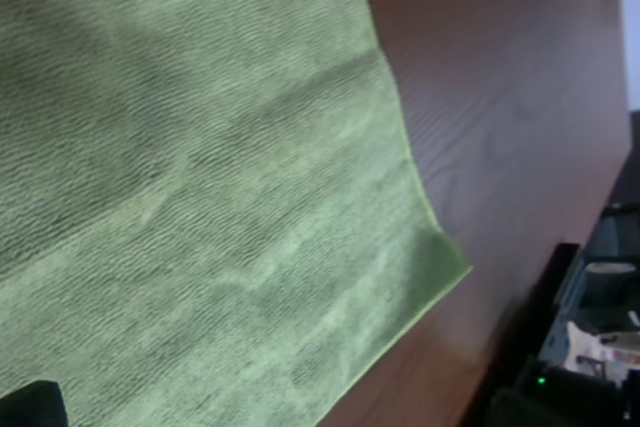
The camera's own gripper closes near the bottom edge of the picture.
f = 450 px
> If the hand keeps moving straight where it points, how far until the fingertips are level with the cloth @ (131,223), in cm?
Approximately 9.5 centimetres.
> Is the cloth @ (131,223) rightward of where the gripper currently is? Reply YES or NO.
NO.
